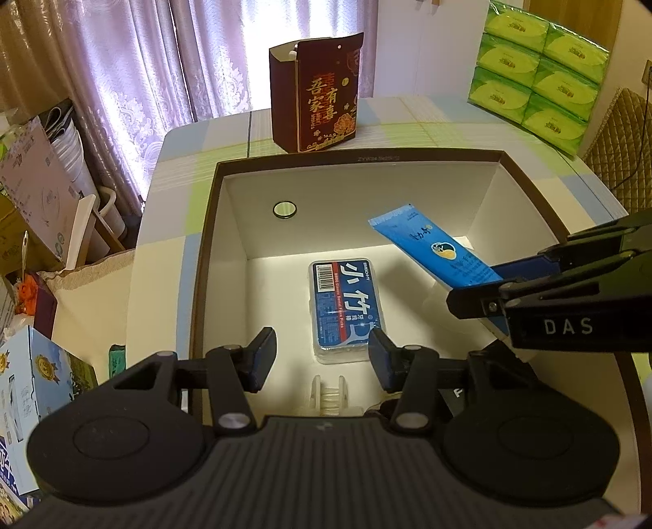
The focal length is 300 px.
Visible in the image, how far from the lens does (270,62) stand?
308 millimetres

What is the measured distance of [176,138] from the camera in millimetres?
448

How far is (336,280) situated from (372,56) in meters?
1.304

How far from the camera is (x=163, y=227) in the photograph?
325mm

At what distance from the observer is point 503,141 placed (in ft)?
1.476

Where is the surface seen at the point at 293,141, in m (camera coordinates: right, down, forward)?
(-0.039, -0.155, 0.373)

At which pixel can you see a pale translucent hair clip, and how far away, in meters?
[329, 393], 0.220 meters

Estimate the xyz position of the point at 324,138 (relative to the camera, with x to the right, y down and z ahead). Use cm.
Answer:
(0.1, -16.4, 38.7)

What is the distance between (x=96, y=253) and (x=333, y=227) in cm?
116.2

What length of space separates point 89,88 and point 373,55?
4.092 feet

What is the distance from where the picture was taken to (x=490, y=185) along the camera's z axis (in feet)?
0.824

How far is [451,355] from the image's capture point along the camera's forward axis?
0.761ft

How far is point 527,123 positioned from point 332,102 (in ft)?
1.388

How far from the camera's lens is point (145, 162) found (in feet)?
4.090

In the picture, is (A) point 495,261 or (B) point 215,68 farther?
(B) point 215,68

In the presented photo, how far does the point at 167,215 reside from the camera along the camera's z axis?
33.6 cm

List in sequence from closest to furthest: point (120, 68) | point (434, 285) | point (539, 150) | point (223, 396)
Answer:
point (223, 396) < point (434, 285) < point (539, 150) < point (120, 68)

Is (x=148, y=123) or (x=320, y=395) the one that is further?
(x=148, y=123)
